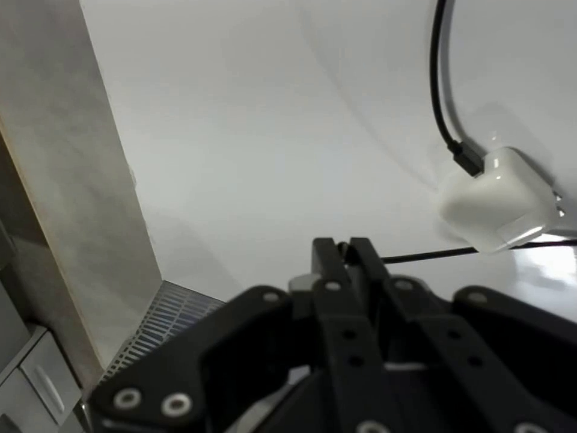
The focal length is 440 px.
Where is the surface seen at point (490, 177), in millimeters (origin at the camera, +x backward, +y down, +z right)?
(-235, -20, 105)

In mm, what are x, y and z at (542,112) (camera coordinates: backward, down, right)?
(-224, -51, 124)

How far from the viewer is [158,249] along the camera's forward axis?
400 mm

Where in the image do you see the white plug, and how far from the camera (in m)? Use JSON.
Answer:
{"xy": [500, 201], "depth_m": 0.238}

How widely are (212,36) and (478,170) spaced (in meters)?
0.166

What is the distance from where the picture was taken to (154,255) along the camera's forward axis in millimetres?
413

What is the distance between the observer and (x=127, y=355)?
358 mm

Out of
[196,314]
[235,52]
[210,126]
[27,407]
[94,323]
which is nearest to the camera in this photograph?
[235,52]

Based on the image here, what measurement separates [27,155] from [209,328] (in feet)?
1.155

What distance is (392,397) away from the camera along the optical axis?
0.254 ft

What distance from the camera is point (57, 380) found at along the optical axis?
2868 millimetres

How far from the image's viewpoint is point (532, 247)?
0.901 feet

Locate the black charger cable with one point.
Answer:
(427, 256)

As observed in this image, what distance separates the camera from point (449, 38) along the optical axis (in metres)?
0.216

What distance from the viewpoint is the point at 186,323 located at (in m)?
0.392

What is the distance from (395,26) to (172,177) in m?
0.192

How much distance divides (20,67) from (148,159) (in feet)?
0.363

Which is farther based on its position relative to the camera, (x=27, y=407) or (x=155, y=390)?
(x=27, y=407)

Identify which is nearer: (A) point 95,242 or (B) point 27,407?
(A) point 95,242
